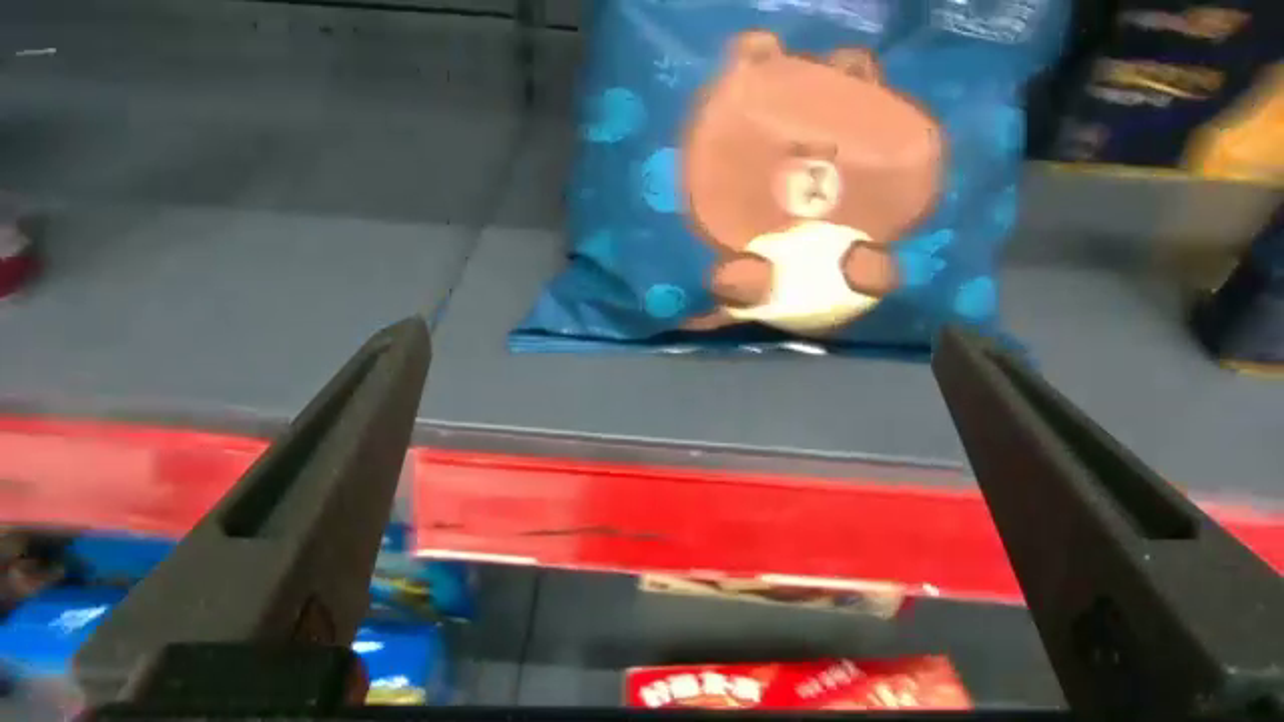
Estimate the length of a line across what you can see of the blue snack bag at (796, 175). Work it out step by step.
Physical span ≈ 16.5 cm
Edges: (572, 175), (1020, 175)
Span in the image = 1020 − 572 = 448 px
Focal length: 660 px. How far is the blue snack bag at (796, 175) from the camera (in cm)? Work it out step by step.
Distance from the camera = focal length × physical span ÷ span in the image = 660 × 16.5 ÷ 448 = 24.3 cm
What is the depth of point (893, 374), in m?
0.27
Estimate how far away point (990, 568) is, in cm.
24.7
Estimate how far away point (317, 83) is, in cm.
44.9
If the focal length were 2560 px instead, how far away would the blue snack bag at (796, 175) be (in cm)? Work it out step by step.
Distance from the camera = focal length × physical span ÷ span in the image = 2560 × 16.5 ÷ 448 = 94.3 cm
